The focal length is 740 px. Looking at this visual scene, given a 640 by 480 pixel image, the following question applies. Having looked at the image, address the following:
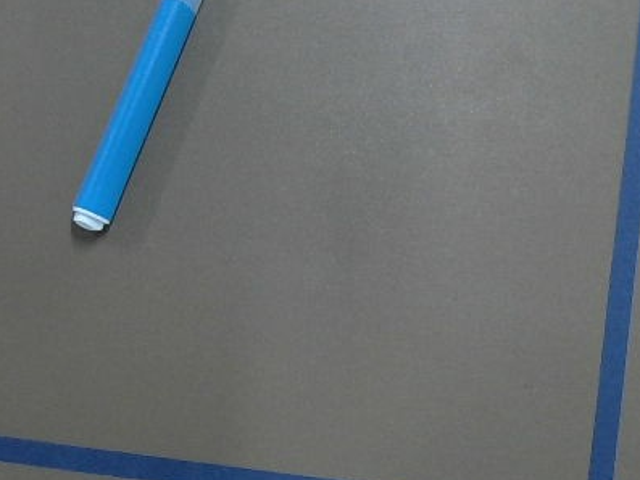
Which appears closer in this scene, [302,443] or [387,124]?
[302,443]

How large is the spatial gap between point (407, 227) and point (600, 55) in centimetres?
11.0

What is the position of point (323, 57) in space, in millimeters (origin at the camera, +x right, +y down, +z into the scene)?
(1, -76, 315)

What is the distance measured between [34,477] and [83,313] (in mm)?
68

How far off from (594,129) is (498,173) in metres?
0.044

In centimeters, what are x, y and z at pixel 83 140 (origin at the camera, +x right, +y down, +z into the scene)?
(-9.7, -4.1, 30.2)

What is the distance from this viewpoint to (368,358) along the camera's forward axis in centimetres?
29.9

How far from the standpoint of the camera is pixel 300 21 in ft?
1.039

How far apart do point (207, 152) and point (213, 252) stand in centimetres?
4.1

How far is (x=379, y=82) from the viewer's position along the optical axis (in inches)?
12.42

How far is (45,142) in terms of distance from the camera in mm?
301

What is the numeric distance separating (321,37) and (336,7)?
0.048ft

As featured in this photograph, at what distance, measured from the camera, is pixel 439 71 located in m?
0.318

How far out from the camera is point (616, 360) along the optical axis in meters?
0.306

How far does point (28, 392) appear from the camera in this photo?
287 millimetres

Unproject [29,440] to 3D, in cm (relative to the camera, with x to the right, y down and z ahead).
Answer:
(-11.5, 7.9, 28.4)

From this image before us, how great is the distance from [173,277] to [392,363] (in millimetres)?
95

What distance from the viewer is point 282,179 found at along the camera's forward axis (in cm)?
30.7

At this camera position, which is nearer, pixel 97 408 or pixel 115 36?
pixel 97 408

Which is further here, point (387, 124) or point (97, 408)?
point (387, 124)

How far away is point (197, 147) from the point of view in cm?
30.6
